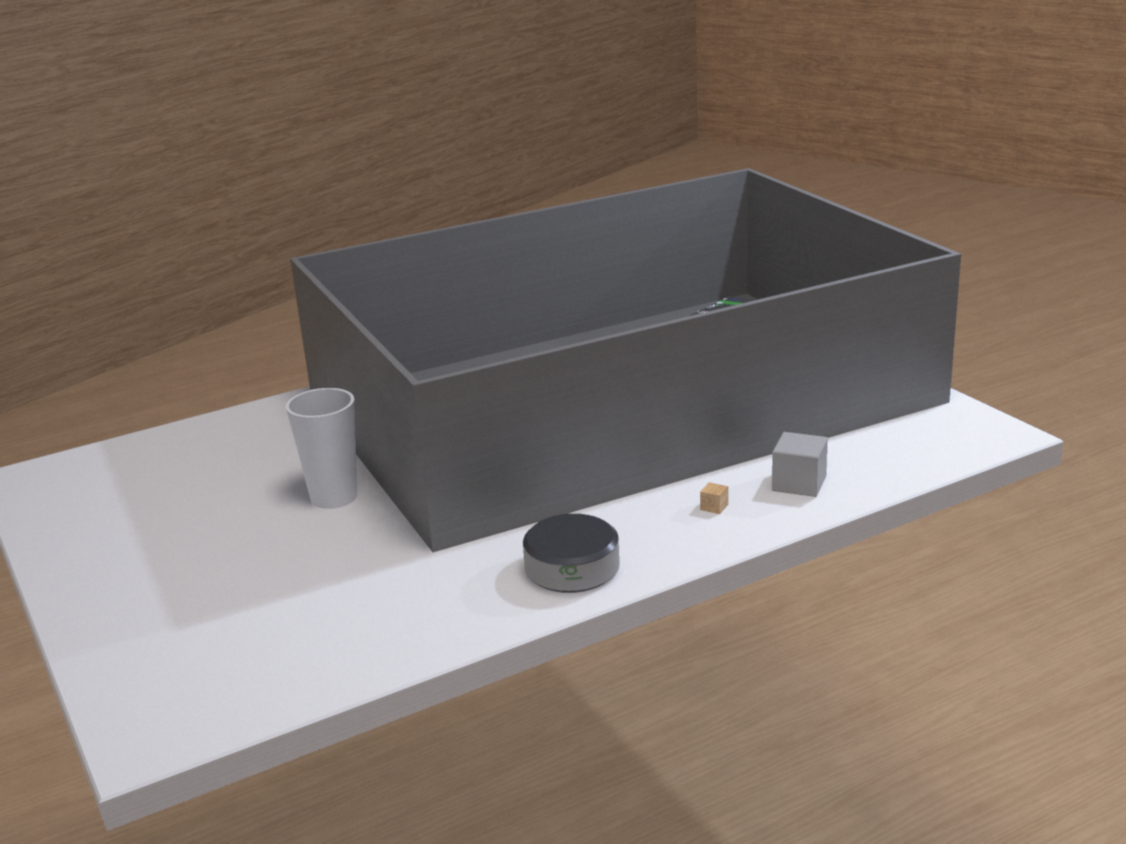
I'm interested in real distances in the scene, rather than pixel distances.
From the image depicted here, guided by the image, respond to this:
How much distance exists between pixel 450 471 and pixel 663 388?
0.223m

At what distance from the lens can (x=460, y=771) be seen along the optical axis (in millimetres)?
2205

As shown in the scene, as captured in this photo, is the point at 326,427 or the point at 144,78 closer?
the point at 326,427

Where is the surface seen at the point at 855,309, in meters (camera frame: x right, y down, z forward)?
(0.294, -0.113, 1.356)

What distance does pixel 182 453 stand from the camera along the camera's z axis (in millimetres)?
1457

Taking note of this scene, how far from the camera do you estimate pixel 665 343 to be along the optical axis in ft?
4.165

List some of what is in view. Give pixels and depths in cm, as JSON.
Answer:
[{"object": "cup", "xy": [326, 444], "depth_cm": 129.1}, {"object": "block", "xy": [714, 498], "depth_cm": 127.2}]

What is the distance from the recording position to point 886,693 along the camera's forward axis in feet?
7.626

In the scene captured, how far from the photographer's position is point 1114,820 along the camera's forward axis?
2.025m

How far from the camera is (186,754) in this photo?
1.005 metres

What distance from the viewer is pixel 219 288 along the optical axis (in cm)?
402.2

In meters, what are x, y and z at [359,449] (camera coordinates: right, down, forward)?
(-0.212, 0.029, 1.411)

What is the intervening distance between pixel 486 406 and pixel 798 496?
321mm

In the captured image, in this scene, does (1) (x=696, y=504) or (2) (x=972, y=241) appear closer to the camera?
(1) (x=696, y=504)

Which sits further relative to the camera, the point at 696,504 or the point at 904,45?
the point at 904,45

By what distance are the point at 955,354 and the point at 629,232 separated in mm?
2147

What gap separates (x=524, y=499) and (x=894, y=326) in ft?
1.414

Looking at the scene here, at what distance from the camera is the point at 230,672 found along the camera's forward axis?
1.094 m
